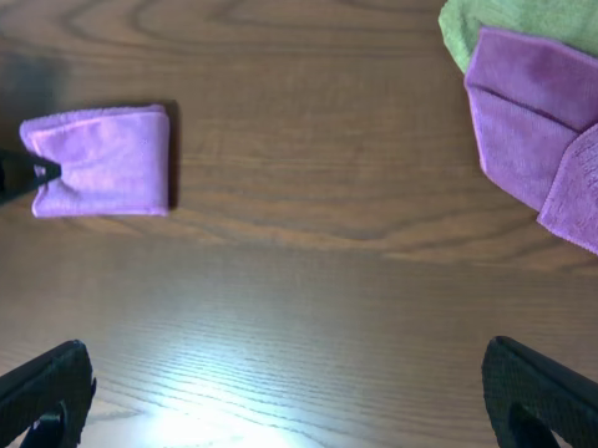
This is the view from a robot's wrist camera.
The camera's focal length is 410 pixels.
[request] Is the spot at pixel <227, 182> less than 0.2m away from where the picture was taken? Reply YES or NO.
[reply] NO
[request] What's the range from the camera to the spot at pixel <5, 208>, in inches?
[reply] Roughly 17.8in
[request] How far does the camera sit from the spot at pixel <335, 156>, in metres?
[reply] Roughly 0.390m
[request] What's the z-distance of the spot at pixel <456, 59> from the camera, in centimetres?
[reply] Roughly 37.4cm
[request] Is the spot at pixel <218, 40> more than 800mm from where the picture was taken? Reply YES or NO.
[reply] NO
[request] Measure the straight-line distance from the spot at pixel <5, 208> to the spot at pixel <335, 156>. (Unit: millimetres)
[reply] Roughly 386mm
